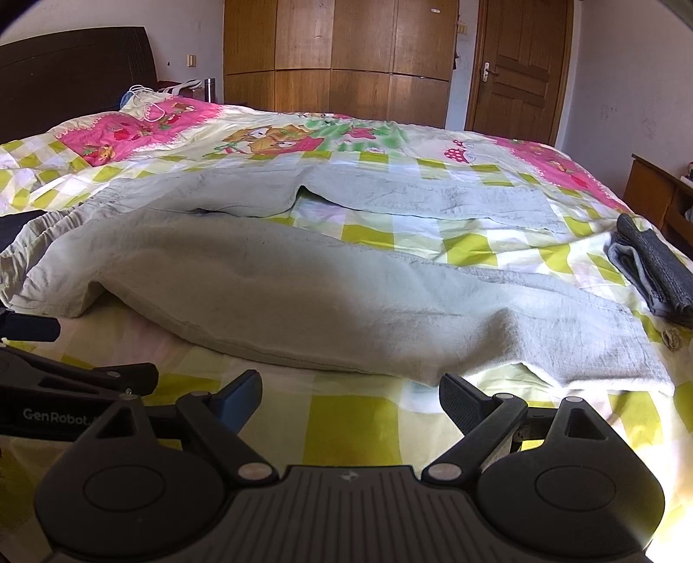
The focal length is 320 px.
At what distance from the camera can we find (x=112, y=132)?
69.2 cm

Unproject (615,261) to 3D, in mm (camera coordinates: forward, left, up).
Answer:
(345, -380, 58)

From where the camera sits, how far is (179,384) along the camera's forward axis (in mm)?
181

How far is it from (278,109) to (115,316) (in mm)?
2319

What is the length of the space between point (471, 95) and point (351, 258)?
2768mm

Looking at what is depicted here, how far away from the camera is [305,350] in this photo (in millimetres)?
206

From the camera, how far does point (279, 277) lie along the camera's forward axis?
0.26m

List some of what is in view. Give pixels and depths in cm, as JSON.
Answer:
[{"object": "pants", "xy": [328, 299], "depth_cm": 24.7}]

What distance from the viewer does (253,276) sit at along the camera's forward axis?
0.869ft

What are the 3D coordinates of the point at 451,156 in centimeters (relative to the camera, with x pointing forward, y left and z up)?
(65.2, -22.8, 32.8)

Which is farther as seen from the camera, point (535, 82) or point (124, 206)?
point (535, 82)

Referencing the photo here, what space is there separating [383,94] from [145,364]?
2296 mm

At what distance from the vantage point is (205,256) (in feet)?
0.92

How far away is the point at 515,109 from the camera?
2.19 meters

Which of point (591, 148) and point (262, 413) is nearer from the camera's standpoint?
point (262, 413)

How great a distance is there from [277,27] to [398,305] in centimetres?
240.6

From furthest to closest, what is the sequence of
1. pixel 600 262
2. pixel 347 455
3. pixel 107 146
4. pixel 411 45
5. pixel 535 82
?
pixel 535 82, pixel 411 45, pixel 107 146, pixel 600 262, pixel 347 455

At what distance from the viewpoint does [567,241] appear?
35.1 cm
